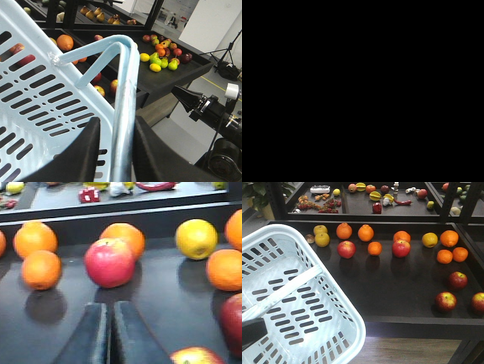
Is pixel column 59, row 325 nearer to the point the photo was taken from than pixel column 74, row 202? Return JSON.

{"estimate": true}

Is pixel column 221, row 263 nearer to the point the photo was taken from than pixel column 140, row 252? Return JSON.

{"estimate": true}

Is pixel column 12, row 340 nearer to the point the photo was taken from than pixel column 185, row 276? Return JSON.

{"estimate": true}

